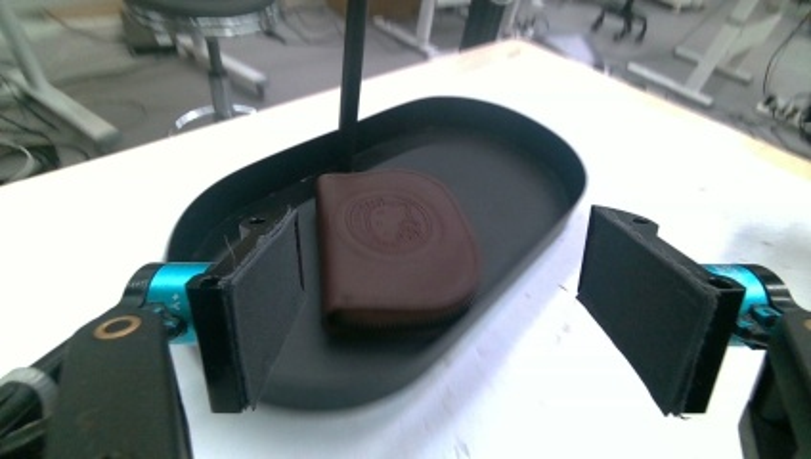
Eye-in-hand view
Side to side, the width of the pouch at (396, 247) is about 0.085 meters.
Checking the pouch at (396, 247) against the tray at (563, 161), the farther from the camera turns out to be the tray.
